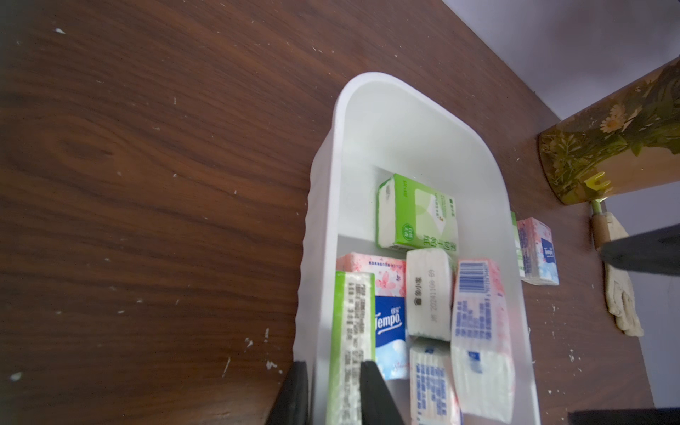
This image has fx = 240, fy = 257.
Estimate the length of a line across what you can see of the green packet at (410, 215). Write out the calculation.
True span: about 7.1 cm
Edges: (377, 208), (457, 225)
Apparent span = sqrt((457 - 377)^2 + (225 - 208)^2) = 82 px
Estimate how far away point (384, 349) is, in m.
0.14
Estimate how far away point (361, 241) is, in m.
0.18
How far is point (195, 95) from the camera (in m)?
0.15
